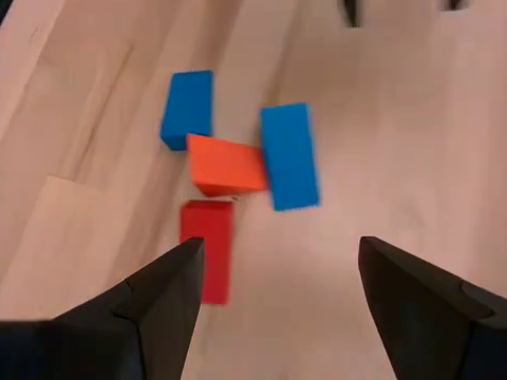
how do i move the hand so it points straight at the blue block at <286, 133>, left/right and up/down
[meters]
0.011 m to the right, then 0.015 m up

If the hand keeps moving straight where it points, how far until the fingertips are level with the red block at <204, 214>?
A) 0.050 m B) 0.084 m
B)

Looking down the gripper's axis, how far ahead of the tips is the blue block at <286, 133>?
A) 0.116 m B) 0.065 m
A)

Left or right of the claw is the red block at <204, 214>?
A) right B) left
B)

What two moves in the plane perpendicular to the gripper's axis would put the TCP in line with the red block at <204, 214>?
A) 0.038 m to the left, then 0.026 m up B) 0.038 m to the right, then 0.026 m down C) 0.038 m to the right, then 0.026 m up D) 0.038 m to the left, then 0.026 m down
D)

